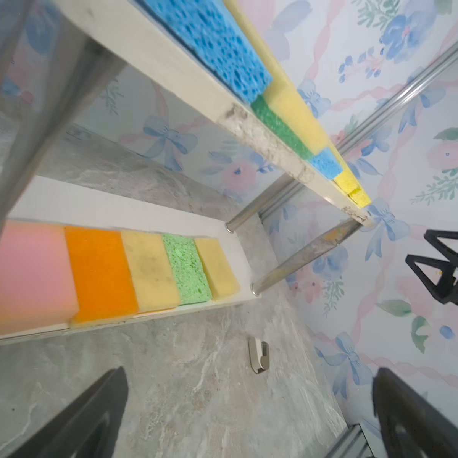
the blue sponge @ [200, 21] lateral offset from jaws: Left 17 mm.
the pink sponge @ [27, 296] lateral offset from jaws: Left 202 mm.
remaining stroke from fingertips to the blue sponge @ [200, 21]: 48 mm.
